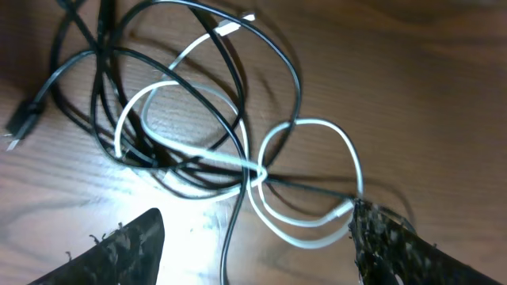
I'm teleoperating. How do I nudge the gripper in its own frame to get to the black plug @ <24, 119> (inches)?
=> 6.7 inches left, 0.2 inches up and 4.2 inches forward
